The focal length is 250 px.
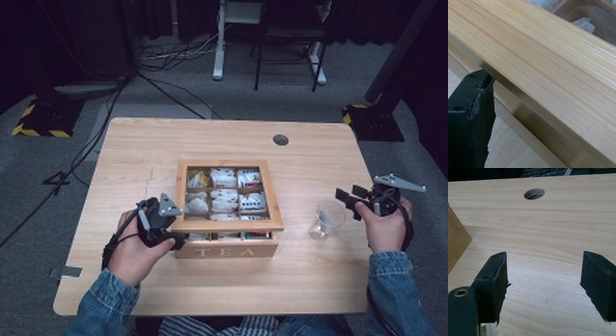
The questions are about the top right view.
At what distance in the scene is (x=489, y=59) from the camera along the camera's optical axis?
88 millimetres

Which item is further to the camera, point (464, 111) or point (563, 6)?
point (563, 6)

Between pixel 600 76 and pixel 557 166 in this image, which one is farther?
pixel 557 166

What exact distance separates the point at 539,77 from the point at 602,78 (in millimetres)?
20

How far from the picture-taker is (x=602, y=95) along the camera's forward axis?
0.073m

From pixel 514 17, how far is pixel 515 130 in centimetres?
9.5

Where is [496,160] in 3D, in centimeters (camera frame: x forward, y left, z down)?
(17.7, 2.6, 5.6)

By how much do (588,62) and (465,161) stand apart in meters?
0.051

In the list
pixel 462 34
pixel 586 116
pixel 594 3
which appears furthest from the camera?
pixel 594 3

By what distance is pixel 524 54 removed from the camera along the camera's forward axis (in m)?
0.086

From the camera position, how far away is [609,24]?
0.466 ft

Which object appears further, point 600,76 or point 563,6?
point 563,6

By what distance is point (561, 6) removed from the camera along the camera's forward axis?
0.458ft

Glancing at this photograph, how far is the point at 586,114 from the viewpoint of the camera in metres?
0.072

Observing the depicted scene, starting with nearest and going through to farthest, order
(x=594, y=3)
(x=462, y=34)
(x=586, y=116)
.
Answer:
1. (x=586, y=116)
2. (x=462, y=34)
3. (x=594, y=3)

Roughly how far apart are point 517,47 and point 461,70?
9.5cm

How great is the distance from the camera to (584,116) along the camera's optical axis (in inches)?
2.80

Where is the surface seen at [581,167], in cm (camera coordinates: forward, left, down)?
(10.3, -2.1, 3.5)

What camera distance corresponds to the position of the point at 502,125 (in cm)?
18.7

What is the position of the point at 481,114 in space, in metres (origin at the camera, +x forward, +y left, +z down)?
(0.087, 0.018, 0.011)

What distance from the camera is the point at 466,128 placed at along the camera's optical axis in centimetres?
7.7

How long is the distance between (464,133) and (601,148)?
4.2 cm
